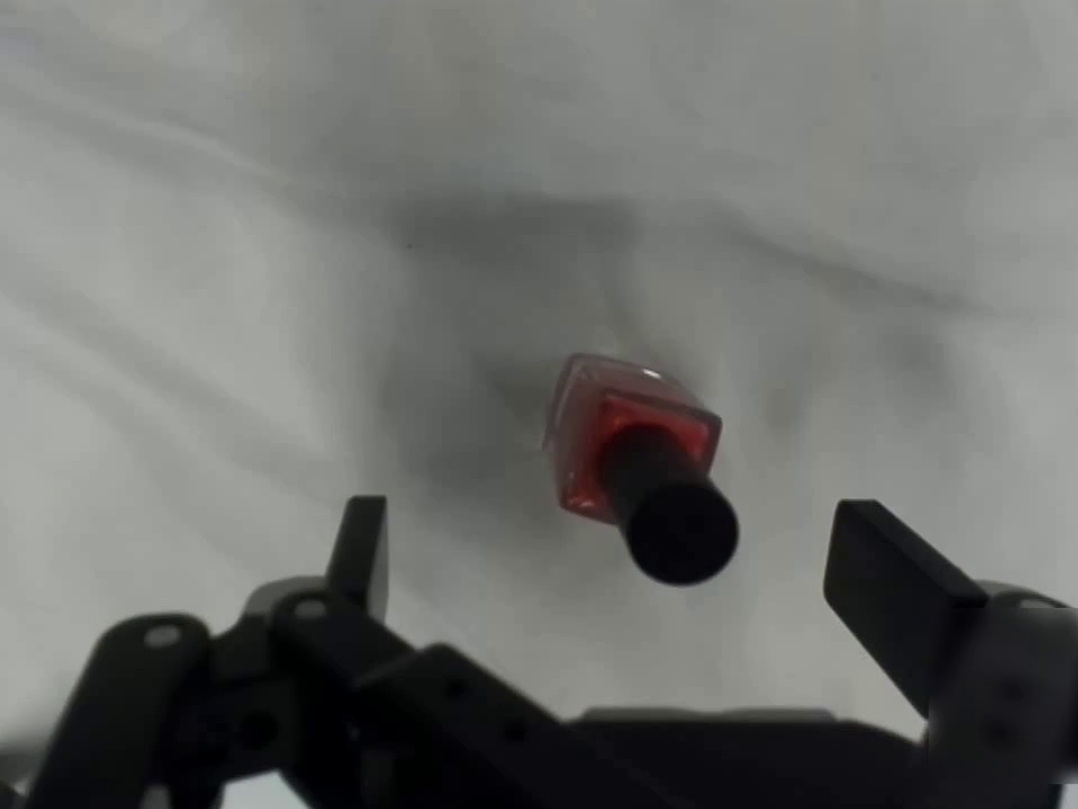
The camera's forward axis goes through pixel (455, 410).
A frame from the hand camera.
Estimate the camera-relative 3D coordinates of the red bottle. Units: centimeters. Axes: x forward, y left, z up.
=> (16.0, -3.5, -0.4)
